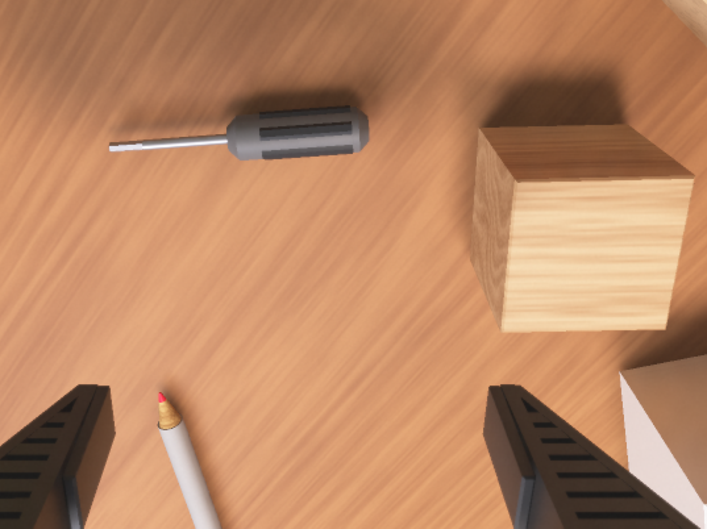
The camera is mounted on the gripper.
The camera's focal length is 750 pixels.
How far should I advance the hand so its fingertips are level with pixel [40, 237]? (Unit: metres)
0.096 metres along the approach axis.
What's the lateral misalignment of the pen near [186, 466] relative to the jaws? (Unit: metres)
Just about 0.041 metres to the left.
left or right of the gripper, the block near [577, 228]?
Right, judging by the image.
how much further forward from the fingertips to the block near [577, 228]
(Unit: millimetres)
49 millimetres or so.
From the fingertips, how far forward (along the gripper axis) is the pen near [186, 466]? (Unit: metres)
The pen near [186, 466] is 0.086 metres ahead.
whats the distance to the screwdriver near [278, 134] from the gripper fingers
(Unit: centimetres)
That's about 8.7 centimetres.
